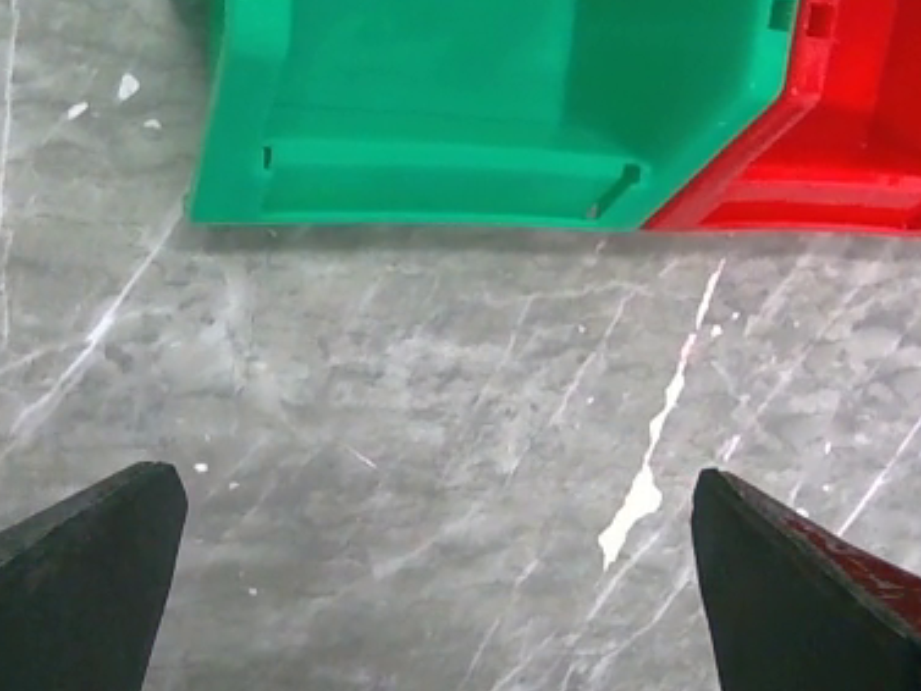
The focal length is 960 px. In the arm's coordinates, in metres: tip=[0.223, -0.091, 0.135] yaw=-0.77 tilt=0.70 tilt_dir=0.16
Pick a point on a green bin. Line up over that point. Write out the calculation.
Green bin: pixel (499, 10)
Where the gripper would land: (270, 304)
Gap right in the image ≈ 0.068 m
Gap up in the image ≈ 0.075 m
Image right, in the arm's axes = (cos(yaw), sin(yaw)) = (cos(-0.77), sin(-0.77)) = (0.718, -0.696)
Image up, in the arm's axes = (-sin(yaw), cos(yaw)) = (0.696, 0.718)
Move = gap right · image right + gap up · image up = 0.068 · (0.718, -0.696) + 0.075 · (0.696, 0.718) = (0.101, 0.007) m
New position = tip + move = (0.223, -0.091) + (0.101, 0.007) = (0.324, -0.084) m
Distance to move = √(0.101² + 0.007²) = 0.101 m
Lined up before moving (within 0.02 m)? 0.101 ≥ 0.02, so no
